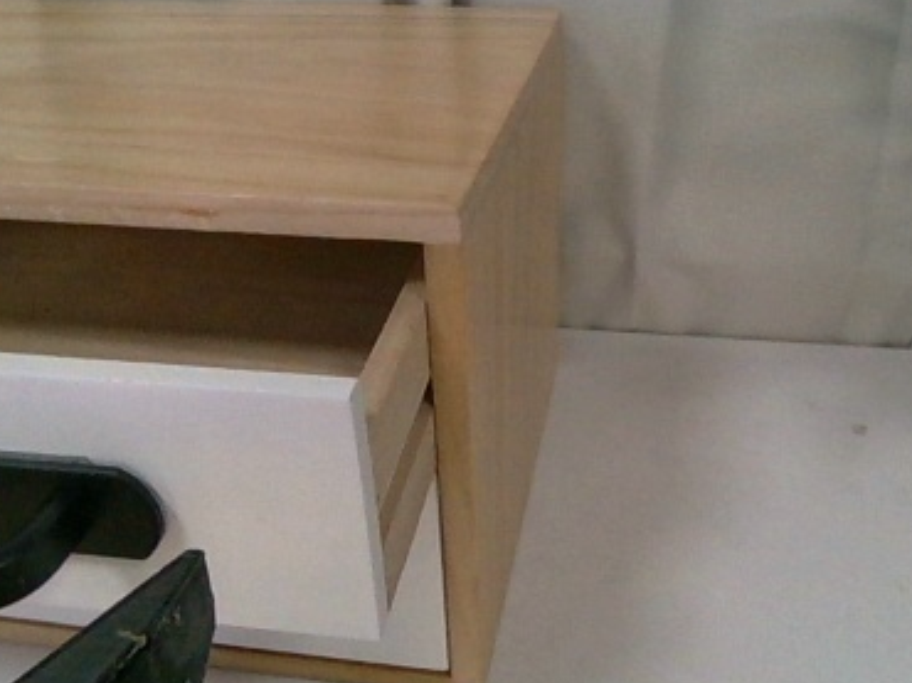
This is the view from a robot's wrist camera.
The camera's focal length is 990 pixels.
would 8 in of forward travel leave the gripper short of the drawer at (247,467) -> no
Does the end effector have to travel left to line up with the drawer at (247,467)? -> yes
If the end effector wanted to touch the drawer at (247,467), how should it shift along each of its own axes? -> 2.9 in to the left, 2.8 in down, 4.5 in forward
